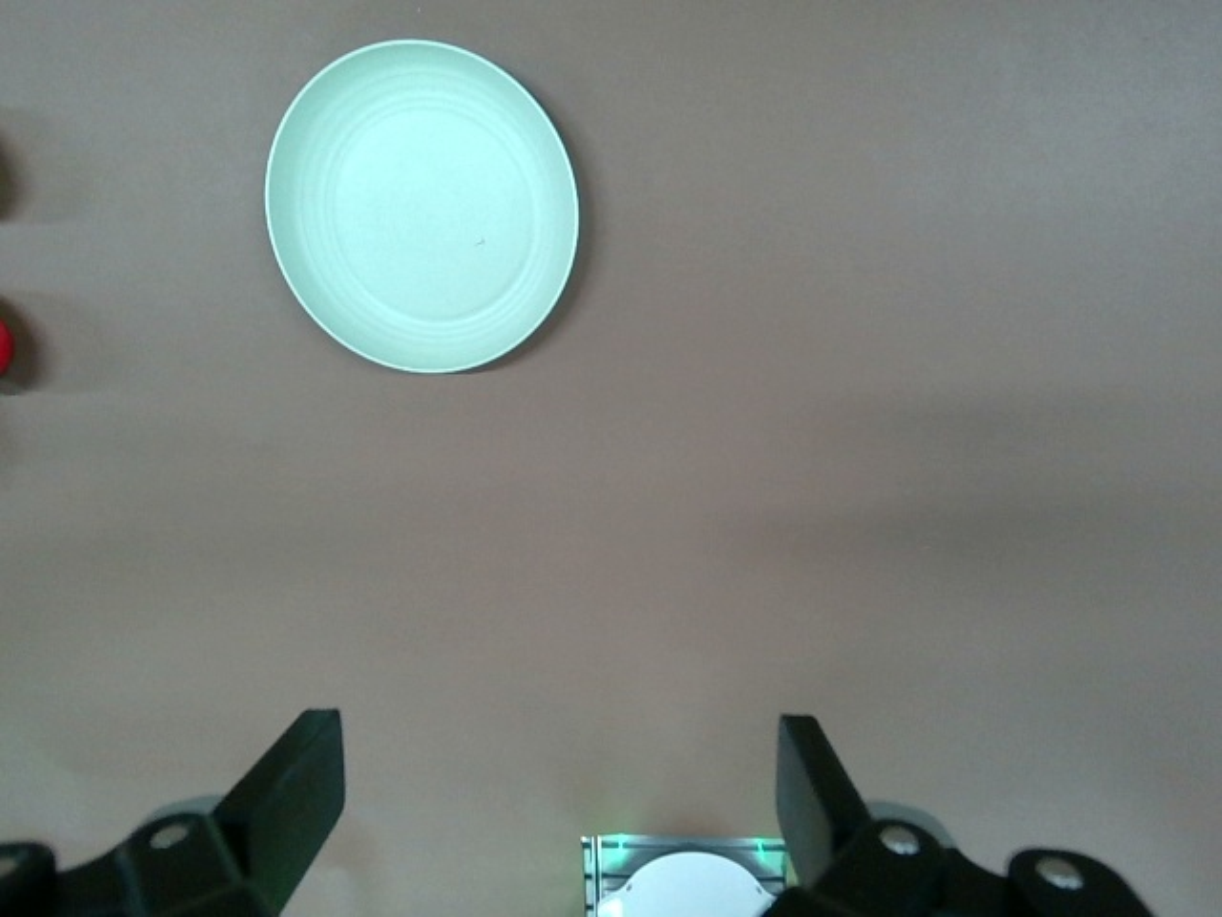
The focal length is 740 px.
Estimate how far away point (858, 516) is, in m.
0.602
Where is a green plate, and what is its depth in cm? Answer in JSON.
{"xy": [422, 190], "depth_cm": 53.8}
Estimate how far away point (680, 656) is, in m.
0.648
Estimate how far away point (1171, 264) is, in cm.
53.5
